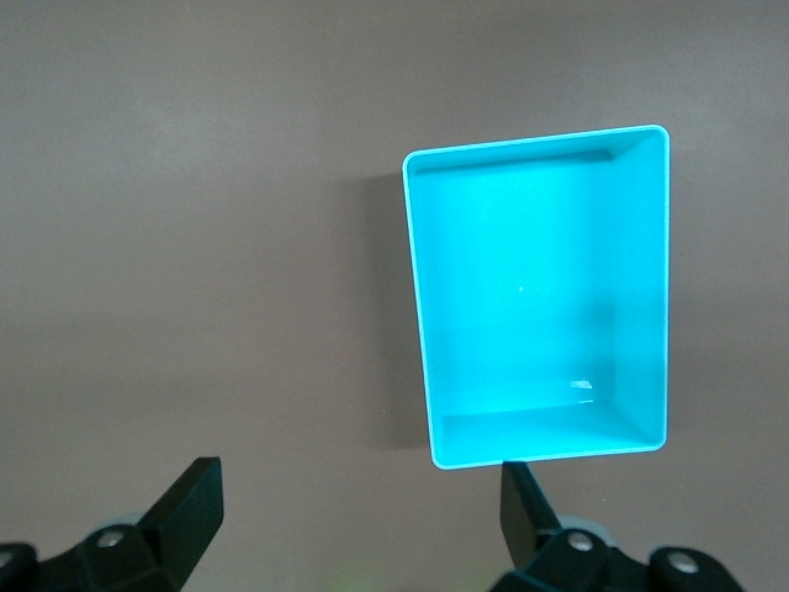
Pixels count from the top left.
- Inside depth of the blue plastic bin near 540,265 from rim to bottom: 11 cm
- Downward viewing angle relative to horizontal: 79 degrees
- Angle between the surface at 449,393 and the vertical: 89 degrees
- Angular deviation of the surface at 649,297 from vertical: 3 degrees
